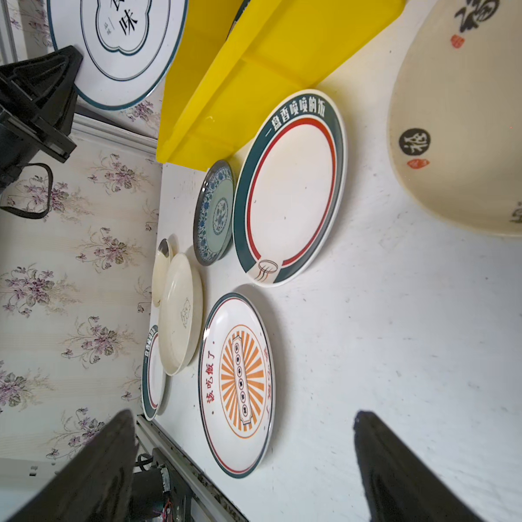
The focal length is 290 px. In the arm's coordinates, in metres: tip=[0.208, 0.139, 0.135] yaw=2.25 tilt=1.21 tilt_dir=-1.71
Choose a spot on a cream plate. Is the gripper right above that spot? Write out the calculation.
Cream plate: pixel (521, 107)
Spot straight below the gripper: (450, 394)
Gap right in the picture ≈ 0.057 m
Gap up in the picture ≈ 0.128 m
Picture right, in the arm's axes = (cos(yaw), sin(yaw)) = (cos(2.25), sin(2.25)) = (-0.628, 0.778)
Picture up, in the arm's axes = (-sin(yaw), cos(yaw)) = (-0.778, -0.628)
Move = gap right × picture right + gap up × picture up = 0.057 × (-0.628, 0.778) + 0.128 × (-0.778, -0.628) = (-0.135, -0.036) m
Goal = tip + move = (0.208, 0.139) + (-0.135, -0.036) = (0.073, 0.103) m
Length of the move = √((-0.135)² + (-0.036)²) = 0.140 m
Lined up (within 0.02 m)? 0.140 ≥ 0.02, so no
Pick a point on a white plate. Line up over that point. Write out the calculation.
White plate: pixel (234, 359)
Spot straight below the gripper: (450, 394)
Gap right in the picture ≈ -0.235 m
Gap up in the picture ≈ 0.012 m
Picture right, in the arm's axes = (cos(yaw), sin(yaw)) = (cos(2.25), sin(2.25)) = (-0.628, 0.778)
Picture up, in the arm's axes = (-sin(yaw), cos(yaw)) = (-0.778, -0.628)
Move = gap right × picture right + gap up × picture up = -0.235 × (-0.628, 0.778) + 0.012 × (-0.778, -0.628) = (0.138, -0.190) m
Goal = tip + move = (0.208, 0.139) + (0.138, -0.190) = (0.346, -0.051) m
Length of the move = √(0.138² + (-0.190)²) = 0.235 m
Lined up before the move (within 0.02 m)? 0.235 ≥ 0.02, so no
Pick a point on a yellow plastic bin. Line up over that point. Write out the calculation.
Yellow plastic bin: pixel (289, 42)
Spot straight below the gripper: (450, 394)
Gap right in the picture ≈ -0.042 m
Gap up in the picture ≈ 0.241 m
Picture right, in the arm's axes = (cos(yaw), sin(yaw)) = (cos(2.25), sin(2.25)) = (-0.628, 0.778)
Picture up, in the arm's axes = (-sin(yaw), cos(yaw)) = (-0.778, -0.628)
Move = gap right × picture right + gap up × picture up = -0.042 × (-0.628, 0.778) + 0.241 × (-0.778, -0.628) = (-0.161, -0.184) m
Goal = tip + move = (0.208, 0.139) + (-0.161, -0.184) = (0.047, -0.045) m
Length of the move = √((-0.161)² + (-0.184)²) = 0.244 m
Lined up before the move (within 0.02 m)? 0.244 ≥ 0.02, so no
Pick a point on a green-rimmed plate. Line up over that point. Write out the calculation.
Green-rimmed plate: pixel (289, 189)
Spot straight below the gripper: (450, 394)
Gap right in the picture ≈ -0.114 m
Gap up in the picture ≈ 0.168 m
Picture right, in the arm's axes = (cos(yaw), sin(yaw)) = (cos(2.25), sin(2.25)) = (-0.628, 0.778)
Picture up, in the arm's axes = (-sin(yaw), cos(yaw)) = (-0.778, -0.628)
Move = gap right × picture right + gap up × picture up = -0.114 × (-0.628, 0.778) + 0.168 × (-0.778, -0.628) = (-0.059, -0.194) m
Goal = tip + move = (0.208, 0.139) + (-0.059, -0.194) = (0.149, -0.055) m
Length of the move = √((-0.059)² + (-0.194)²) = 0.203 m
Lined up before the move (within 0.02 m)? 0.203 ≥ 0.02, so no
